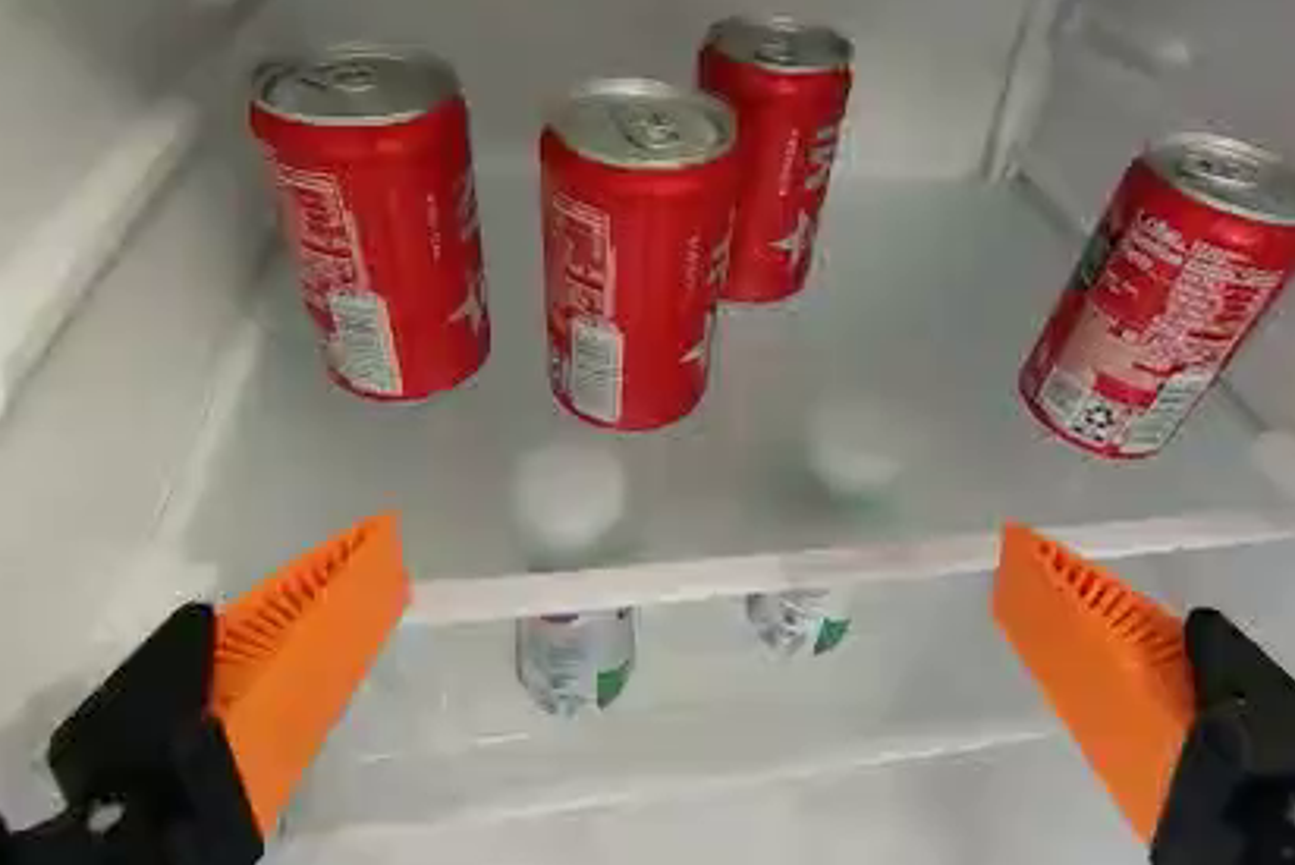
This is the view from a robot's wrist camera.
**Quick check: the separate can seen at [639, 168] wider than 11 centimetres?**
no

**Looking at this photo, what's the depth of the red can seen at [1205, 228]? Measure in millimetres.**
The red can seen at [1205, 228] sits about 215 millimetres away.

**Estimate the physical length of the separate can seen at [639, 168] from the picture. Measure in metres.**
My estimate is 0.109 metres.

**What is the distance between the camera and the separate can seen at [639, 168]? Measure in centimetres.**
About 19.3 centimetres.

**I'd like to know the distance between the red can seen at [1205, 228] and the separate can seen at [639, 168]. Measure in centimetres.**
I get 16.2 centimetres.

